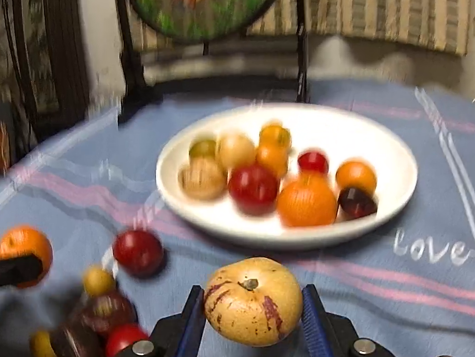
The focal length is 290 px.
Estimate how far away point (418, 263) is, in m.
0.187
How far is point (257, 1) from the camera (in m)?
0.363
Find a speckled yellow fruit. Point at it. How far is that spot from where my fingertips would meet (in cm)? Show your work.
Where the fingertips would meet: at (258, 299), depth: about 12.9 cm
Speckled yellow fruit: at (253, 301), depth: about 10.6 cm
Forward = object depth - fingertip depth = 10.6 - 12.9 = -2.3 cm
Right of the fingertips: about -0.2 cm
Down from the fingertips: about -0.6 cm
Total distance = sqrt(forward^2 + right^2 + down^2) = sqrt((-2.3)^2 + (-0.2)^2 + (-0.6)^2) = 2.4 cm
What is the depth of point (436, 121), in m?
0.358
